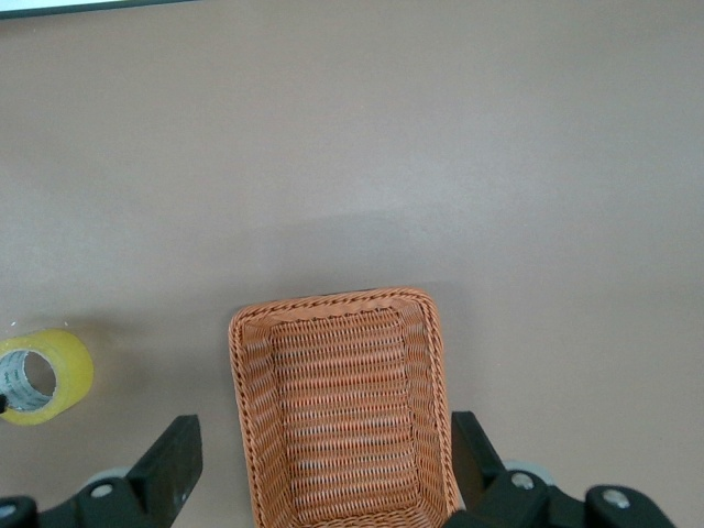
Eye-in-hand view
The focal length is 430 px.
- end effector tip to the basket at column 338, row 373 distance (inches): 15.6
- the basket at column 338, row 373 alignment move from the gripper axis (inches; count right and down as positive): -0.3, 4.9
